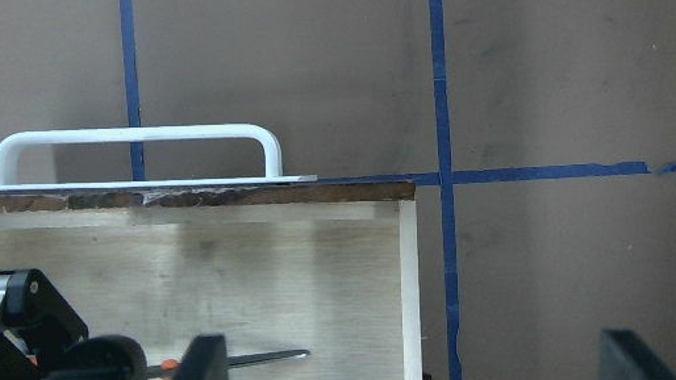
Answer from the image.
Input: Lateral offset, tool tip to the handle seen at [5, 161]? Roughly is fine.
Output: left: 22 centimetres
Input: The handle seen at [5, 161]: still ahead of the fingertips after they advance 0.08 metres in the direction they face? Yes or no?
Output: yes
